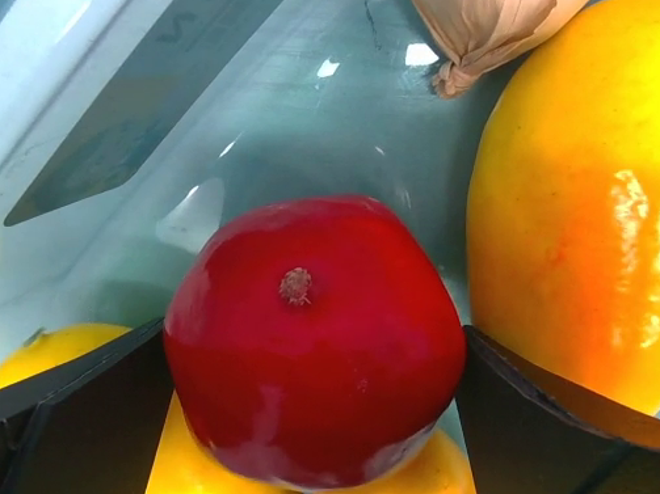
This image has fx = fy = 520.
### From where this photo was taken, how far away is the pale garlic-like bulb near 491,7?
10.9 centimeters.

### Find the depth of the big yellow-orange mango near 596,190.
That's 10.9 centimeters.

### I want the one farther from the camera, the red fruit near 307,334 or point 457,216.
Point 457,216 is deeper.

### What depth does the camera see point 413,372 at?
It's 10.7 centimeters away.

### Now find how far the big yellow-orange mango near 596,190 is from the red fruit near 307,334.
Looks like 6.8 centimeters.

### Which is further into the scene, point 328,136 or point 640,7?
Point 328,136.

